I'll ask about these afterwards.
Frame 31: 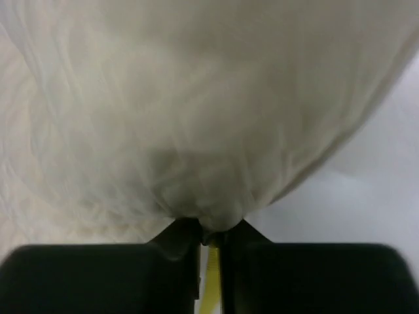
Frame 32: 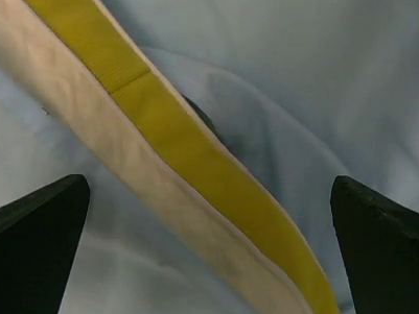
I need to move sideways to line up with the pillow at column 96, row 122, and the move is 4.0 centimetres to the left.
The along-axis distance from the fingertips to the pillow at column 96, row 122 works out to 1.6 centimetres.
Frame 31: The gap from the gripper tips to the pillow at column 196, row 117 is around 4.7 centimetres.
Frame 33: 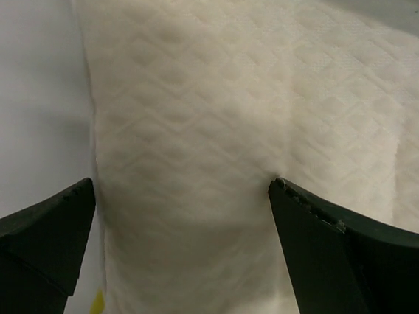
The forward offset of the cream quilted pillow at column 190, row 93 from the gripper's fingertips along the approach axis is 2.2 centimetres.
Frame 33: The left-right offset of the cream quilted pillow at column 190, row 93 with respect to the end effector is 0.4 centimetres to the right.
